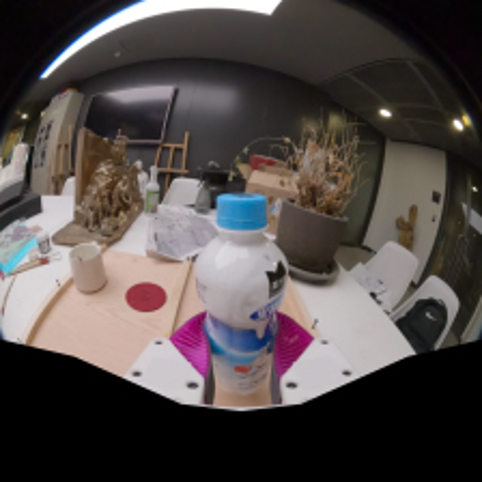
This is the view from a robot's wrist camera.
To get to the small pale cup in this view, which way must the big dark pot at [310, 237] slide, left or right? -> left
Relative to the bottle, which way is the small pale cup in the photo: right or left? -> left
What displacement of the big dark pot at [310, 237], in camera-frame left/right, up/down and forward/back, would make it coincide with the blue cap at [242, 211]? Use cm. -> left: 19.0, up: 0.7, back: 40.8
In the image, going from the bottle to the blue cap at [242, 211], is the direction up or down? -> up
Does the small pale cup have to move farther from or closer to the camera to get to the bottle? -> closer
